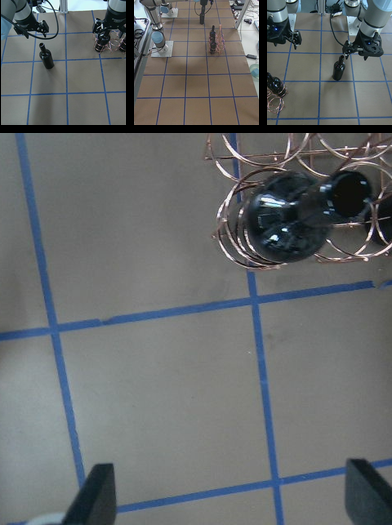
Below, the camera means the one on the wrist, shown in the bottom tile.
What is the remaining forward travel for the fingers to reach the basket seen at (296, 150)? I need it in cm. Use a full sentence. For the fingertips to be even with the basket seen at (296, 150), the arm must advance 30.5 cm.
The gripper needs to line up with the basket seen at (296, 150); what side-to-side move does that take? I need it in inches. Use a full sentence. Seen from the wrist camera, the basket seen at (296, 150) is offset from the fingertips by 4.0 in right.
